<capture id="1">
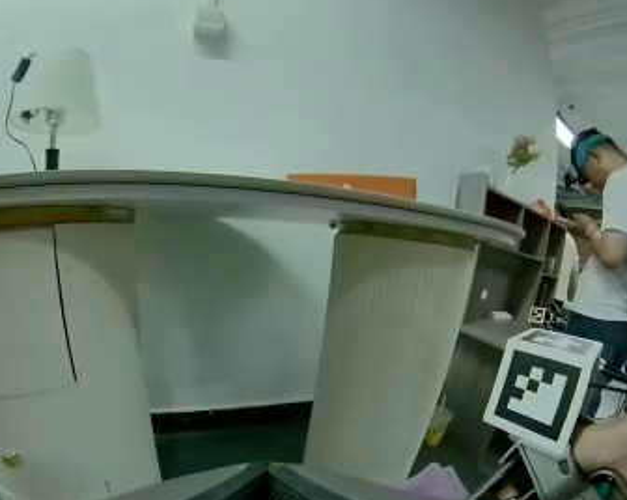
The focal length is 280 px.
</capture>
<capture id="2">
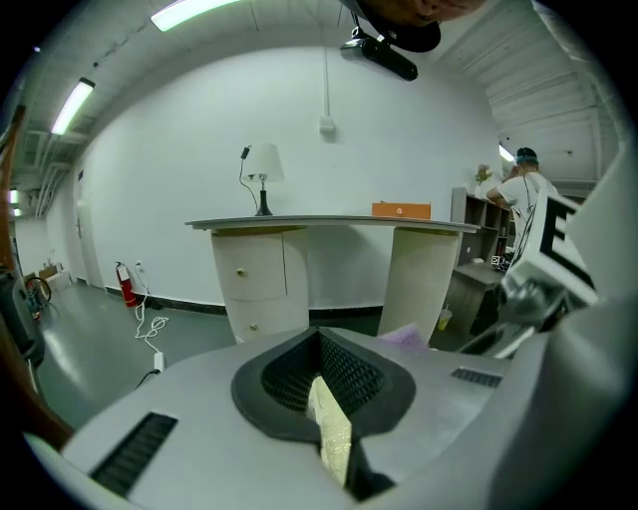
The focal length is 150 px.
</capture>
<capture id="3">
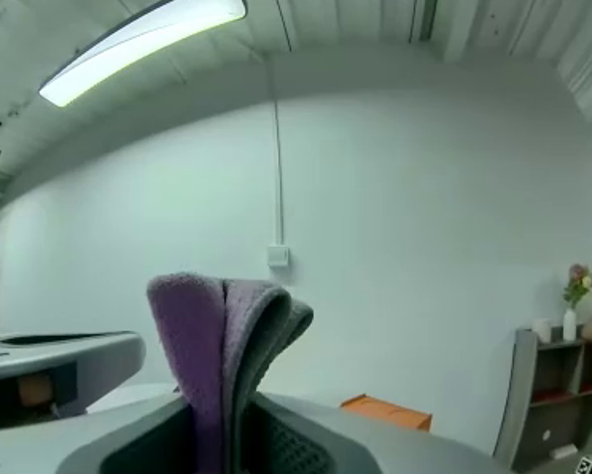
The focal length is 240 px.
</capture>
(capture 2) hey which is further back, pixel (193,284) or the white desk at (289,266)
Pixel (193,284)
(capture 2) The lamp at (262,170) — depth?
62.7 cm
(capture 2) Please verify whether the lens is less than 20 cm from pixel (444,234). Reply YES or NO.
NO
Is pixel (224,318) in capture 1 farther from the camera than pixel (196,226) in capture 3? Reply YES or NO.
NO
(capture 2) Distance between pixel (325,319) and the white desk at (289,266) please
75.0 cm
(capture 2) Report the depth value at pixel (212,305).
105.5 cm
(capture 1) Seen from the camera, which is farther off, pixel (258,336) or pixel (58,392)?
Pixel (258,336)
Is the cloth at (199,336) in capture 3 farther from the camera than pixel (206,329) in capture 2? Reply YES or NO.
NO
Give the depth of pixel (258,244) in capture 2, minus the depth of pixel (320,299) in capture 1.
-51.6 cm
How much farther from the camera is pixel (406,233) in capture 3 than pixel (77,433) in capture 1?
72.0 cm
